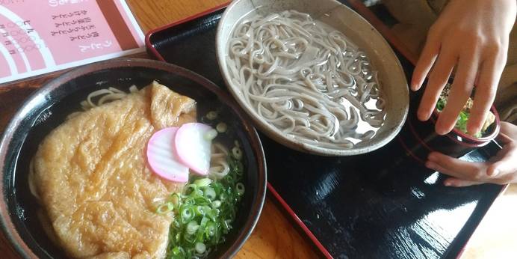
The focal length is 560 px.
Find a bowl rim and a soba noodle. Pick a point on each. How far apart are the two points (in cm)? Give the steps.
Bowl rim: at (468, 137), depth ≈ 58.8 cm
Soba noodle: at (305, 79), depth ≈ 62.7 cm
Difference in the image plane ≈ 17.9 cm
Depth difference = 62.7 - 58.8 = 3.9 cm
Distance = sqrt(difference in the image plane^2 + depth difference^2) = sqrt(17.9^2 + 3.9^2) = 18.3 cm
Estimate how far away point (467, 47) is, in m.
0.583
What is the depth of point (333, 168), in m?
0.586
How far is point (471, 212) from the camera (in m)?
0.611
